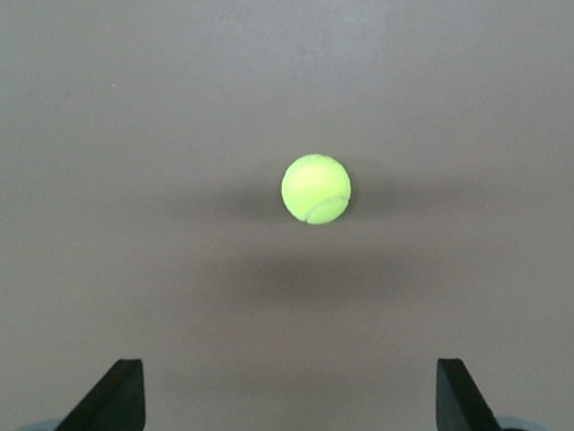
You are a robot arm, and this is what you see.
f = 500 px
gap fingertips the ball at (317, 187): 299 millimeters
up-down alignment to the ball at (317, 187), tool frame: up 28 millimeters
